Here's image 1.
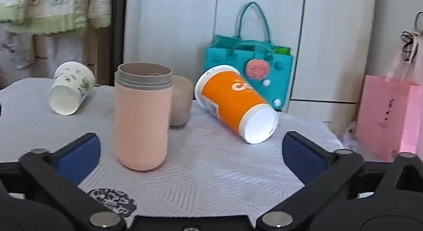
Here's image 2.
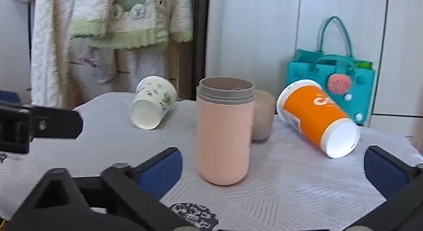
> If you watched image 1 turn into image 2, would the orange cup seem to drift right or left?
Right.
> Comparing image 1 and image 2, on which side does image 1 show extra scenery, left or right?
Right.
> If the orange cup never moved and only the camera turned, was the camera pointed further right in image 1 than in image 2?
Yes.
